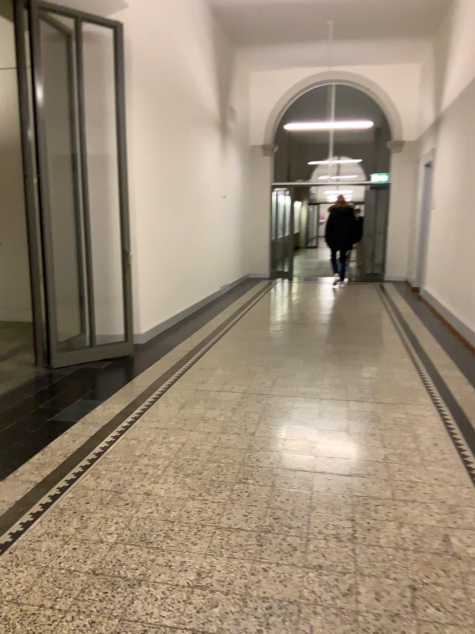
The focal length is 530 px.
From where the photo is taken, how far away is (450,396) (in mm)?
4059

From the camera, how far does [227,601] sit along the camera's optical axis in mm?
1887

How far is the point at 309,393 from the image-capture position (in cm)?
411

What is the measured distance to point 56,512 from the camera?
8.05 feet

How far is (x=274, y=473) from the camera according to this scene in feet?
9.34

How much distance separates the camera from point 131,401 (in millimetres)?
3928

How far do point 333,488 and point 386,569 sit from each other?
2.08ft

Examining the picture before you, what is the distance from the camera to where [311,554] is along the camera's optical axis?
7.09ft

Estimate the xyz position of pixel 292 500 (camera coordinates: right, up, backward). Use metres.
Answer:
(0.27, -0.93, -2.58)

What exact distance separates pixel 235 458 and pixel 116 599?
4.00 ft

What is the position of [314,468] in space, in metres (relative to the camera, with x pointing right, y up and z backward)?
(0.43, -0.87, -2.90)

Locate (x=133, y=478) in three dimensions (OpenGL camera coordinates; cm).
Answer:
(-54, -89, -279)

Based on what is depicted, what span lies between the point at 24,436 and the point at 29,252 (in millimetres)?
1918

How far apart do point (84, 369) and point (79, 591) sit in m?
2.96

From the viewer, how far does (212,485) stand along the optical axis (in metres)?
2.72

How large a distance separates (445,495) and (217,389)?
2034 millimetres

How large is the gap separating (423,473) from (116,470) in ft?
5.46

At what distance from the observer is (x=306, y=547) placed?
2207 mm
